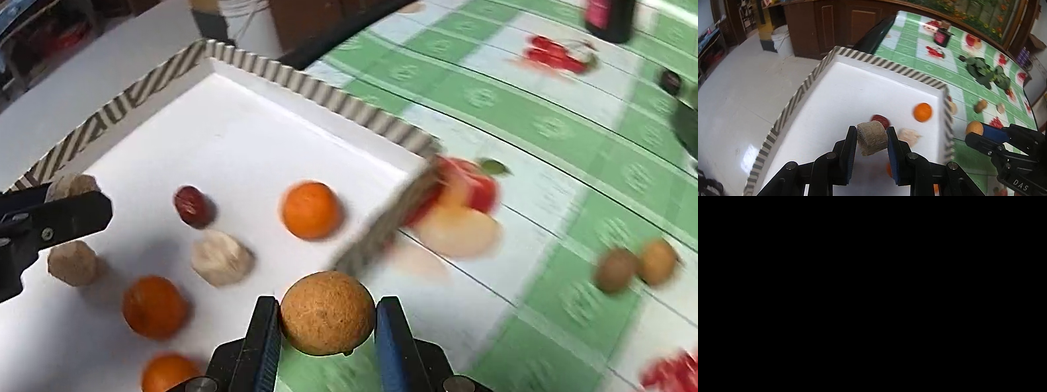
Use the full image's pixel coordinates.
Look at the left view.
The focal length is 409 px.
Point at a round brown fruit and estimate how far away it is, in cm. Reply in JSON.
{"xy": [328, 314], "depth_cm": 10.9}
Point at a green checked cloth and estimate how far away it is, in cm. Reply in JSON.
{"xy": [516, 107], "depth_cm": 25.8}
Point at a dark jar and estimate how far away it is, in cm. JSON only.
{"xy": [609, 9], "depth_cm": 27.2}
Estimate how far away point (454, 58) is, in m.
0.311
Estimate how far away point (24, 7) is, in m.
2.436
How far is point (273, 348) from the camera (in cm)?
10.3
